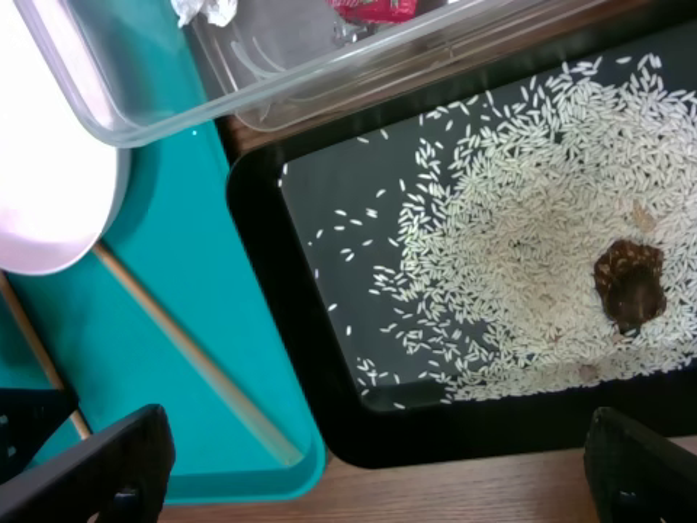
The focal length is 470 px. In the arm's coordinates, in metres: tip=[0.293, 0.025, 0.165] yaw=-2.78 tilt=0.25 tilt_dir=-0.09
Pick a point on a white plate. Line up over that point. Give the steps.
White plate: pixel (21, 180)
Going straight down, the gripper lands at: (448, 227)
Gap right in the picture ≈ -0.281 m
Gap up in the picture ≈ 0.014 m
Picture right, in the arm's axes = (cos(yaw), sin(yaw)) = (cos(-2.78), sin(-2.78)) = (-0.935, -0.354)
Picture up, in the arm's axes = (-sin(yaw), cos(yaw)) = (0.354, -0.935)
Move = gap right × picture right + gap up × picture up = -0.281 × (-0.935, -0.354) + 0.014 × (0.354, -0.935) = (0.268, 0.086) m
Goal = tip + move = (0.293, 0.025) + (0.268, 0.086) = (0.561, 0.111) m
Length of the move = √(0.268² + 0.086²) = 0.281 m
Lined up before moving (within 0.02 m)? 0.281 ≥ 0.02, so no
